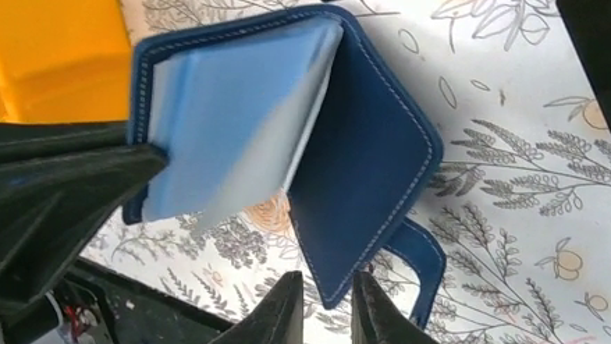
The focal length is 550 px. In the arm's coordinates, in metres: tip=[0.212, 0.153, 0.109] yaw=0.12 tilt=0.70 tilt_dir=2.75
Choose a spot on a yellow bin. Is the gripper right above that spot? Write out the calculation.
Yellow bin: pixel (4, 18)
Where the gripper would land: (473, 159)
Gap right in the image ~ -0.201 m
Gap up in the image ~ 0.042 m
Image right, in the arm's axes = (cos(yaw), sin(yaw)) = (cos(0.12), sin(0.12)) = (0.993, 0.120)
Image up, in the arm's axes = (-sin(yaw), cos(yaw)) = (-0.120, 0.993)
Move = gap right * image right + gap up * image up = -0.201 * (0.993, 0.120) + 0.042 * (-0.120, 0.993) = (-0.205, 0.018) m
Target = tip + move = (0.212, 0.153) + (-0.205, 0.018) = (0.007, 0.171) m
Length of the move = sqrt((-0.205)**2 + 0.018**2) = 0.206 m
Lined up (within 0.02 m)? 0.206 >= 0.02, so no
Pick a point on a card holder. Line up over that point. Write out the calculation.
Card holder: pixel (373, 153)
Where the gripper would land: (473, 159)
Gap right in the image ~ -0.024 m
Gap up in the image ~ 0.010 m
Image right, in the arm's axes = (cos(yaw), sin(yaw)) = (cos(0.12), sin(0.12)) = (0.993, 0.120)
Image up, in the arm's axes = (-sin(yaw), cos(yaw)) = (-0.120, 0.993)
Move = gap right * image right + gap up * image up = -0.024 * (0.993, 0.120) + 0.010 * (-0.120, 0.993) = (-0.025, 0.007) m
Target = tip + move = (0.212, 0.153) + (-0.025, 0.007) = (0.187, 0.160) m
Length of the move = sqrt((-0.025)**2 + 0.007**2) = 0.026 m
Lined up already (within 0.02 m)? 0.026 >= 0.02, so no
